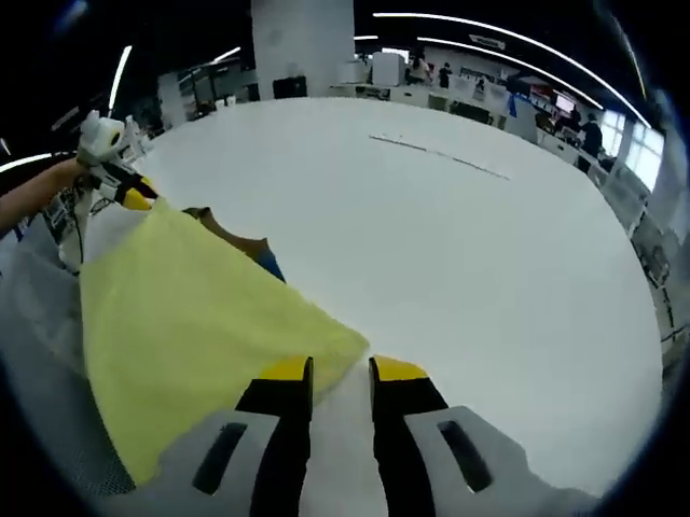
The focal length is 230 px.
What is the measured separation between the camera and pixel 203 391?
10.8cm

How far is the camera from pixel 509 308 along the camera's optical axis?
142 millimetres

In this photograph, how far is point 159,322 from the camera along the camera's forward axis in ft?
0.47

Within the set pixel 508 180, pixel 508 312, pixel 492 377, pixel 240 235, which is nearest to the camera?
pixel 492 377

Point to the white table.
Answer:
[485,268]

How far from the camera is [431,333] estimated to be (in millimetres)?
137

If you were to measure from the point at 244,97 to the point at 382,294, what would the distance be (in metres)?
4.12

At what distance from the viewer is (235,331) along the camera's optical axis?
0.457 ft

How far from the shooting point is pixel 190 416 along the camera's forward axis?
94mm

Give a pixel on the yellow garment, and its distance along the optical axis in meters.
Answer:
(183, 323), 0.143 meters

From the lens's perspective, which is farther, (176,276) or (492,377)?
(176,276)

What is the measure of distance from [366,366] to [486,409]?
0.08m

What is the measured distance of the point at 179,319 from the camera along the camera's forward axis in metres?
0.14

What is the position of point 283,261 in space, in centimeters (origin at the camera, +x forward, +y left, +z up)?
(18.8, 4.9, -0.2)

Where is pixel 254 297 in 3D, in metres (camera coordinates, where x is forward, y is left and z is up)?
(0.159, 0.064, -0.029)

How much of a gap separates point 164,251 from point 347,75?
263.6 cm

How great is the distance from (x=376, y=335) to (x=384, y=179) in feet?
0.70

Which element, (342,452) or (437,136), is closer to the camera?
(342,452)

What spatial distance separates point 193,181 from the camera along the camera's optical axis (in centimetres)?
33.1
